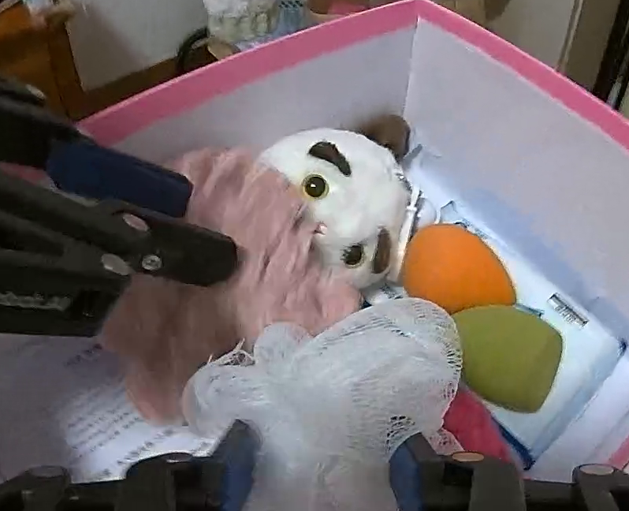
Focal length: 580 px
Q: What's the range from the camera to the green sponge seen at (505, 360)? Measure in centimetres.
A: 22.4cm
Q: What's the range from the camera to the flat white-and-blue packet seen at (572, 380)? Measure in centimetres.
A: 24.8cm
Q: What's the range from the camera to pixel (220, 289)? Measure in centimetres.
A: 19.2cm
